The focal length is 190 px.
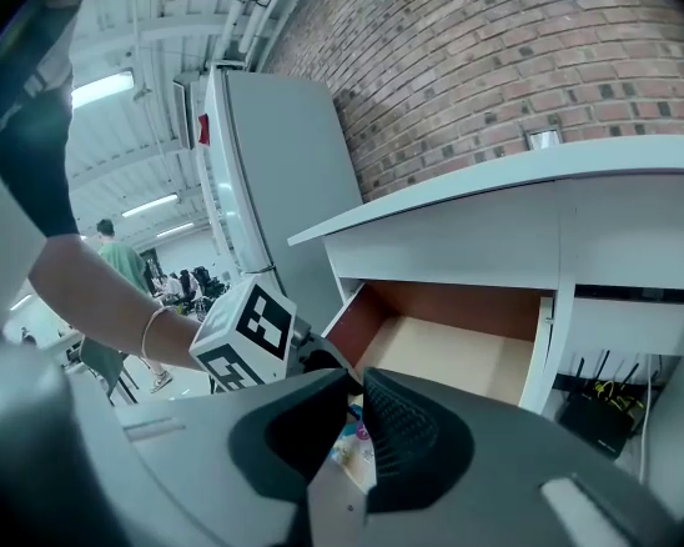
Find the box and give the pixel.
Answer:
(353, 447)

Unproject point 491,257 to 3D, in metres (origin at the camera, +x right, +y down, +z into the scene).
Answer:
(0.122, -0.014, 0.128)

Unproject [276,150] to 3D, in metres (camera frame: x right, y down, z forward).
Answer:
(-0.252, -0.464, 0.629)

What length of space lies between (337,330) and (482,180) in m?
0.308

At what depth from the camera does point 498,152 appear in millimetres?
420

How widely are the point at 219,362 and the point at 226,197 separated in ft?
2.487

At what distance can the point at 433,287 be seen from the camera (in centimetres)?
24.2

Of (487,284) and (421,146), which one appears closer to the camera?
(487,284)

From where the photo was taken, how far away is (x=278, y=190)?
0.646 m

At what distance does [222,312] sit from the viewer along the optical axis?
0.148 metres

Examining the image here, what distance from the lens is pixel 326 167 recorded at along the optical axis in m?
0.760

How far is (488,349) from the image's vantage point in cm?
21.0

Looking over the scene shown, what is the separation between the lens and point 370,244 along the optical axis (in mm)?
241

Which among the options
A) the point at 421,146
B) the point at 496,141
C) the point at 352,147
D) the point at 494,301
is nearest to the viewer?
the point at 494,301

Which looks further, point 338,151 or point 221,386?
point 338,151

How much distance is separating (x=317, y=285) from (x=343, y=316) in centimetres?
42.1

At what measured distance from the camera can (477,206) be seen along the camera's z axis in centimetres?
12.2

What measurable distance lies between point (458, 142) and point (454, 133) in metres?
0.039
